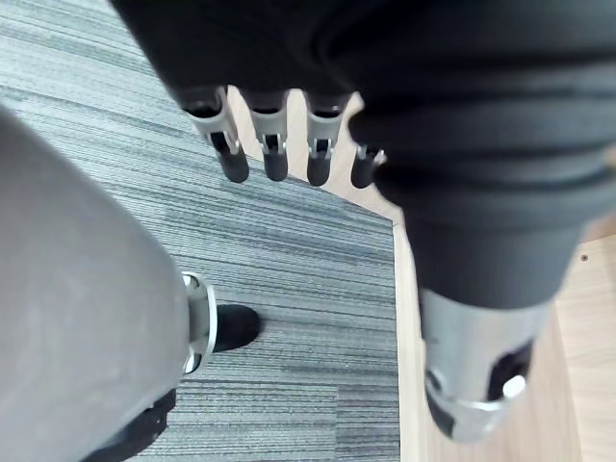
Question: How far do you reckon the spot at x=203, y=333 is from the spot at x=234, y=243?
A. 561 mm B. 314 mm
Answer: B

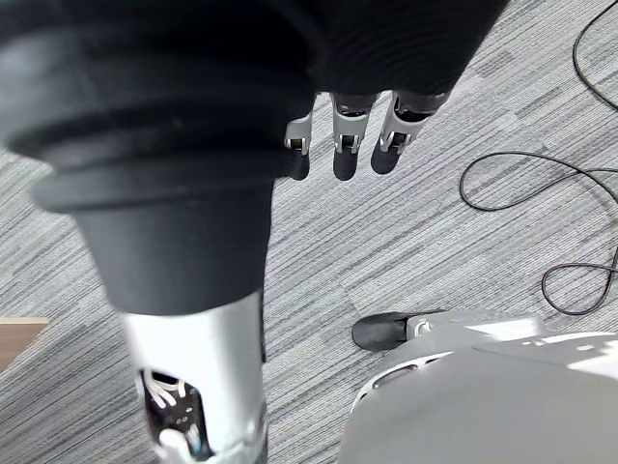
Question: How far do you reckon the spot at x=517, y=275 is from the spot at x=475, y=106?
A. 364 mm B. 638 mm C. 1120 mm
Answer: A

